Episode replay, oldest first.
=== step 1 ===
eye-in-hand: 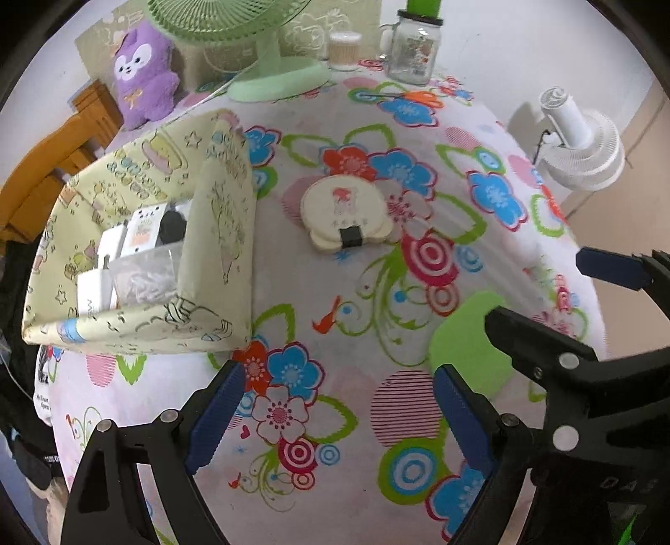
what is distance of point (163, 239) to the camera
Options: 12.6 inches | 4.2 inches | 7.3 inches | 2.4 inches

7.3 inches

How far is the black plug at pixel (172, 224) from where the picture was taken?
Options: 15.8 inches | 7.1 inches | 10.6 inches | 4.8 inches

7.1 inches

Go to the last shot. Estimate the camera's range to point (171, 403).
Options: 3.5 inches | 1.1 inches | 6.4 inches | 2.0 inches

6.4 inches

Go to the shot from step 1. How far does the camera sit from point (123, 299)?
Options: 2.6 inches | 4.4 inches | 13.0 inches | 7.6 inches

4.4 inches

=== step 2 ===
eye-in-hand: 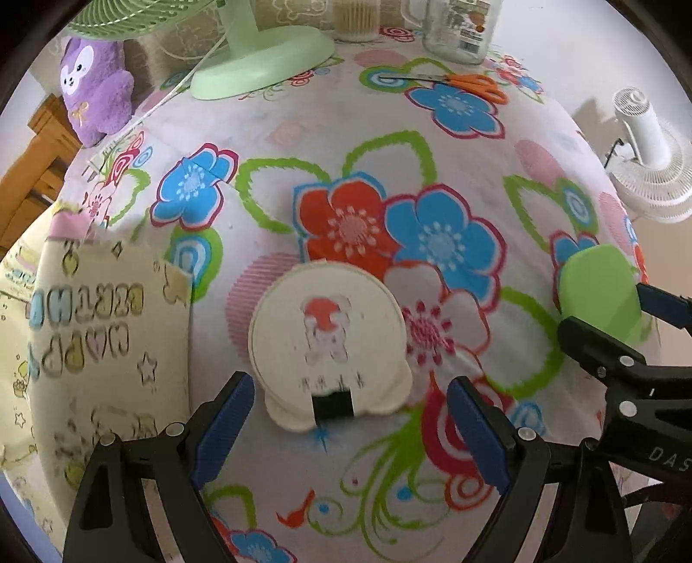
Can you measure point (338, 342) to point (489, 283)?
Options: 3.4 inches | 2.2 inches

3.4 inches

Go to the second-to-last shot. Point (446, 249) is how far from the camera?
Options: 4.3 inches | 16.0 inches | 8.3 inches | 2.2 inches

8.3 inches

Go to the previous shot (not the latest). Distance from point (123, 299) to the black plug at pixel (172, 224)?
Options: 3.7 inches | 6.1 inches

3.7 inches

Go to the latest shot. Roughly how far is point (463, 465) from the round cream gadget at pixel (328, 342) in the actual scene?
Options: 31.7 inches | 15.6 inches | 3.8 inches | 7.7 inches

3.8 inches

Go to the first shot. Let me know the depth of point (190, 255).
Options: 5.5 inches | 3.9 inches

3.9 inches

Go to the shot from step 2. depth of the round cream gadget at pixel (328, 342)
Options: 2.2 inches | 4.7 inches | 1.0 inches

4.7 inches

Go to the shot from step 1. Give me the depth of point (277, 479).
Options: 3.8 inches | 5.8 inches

5.8 inches

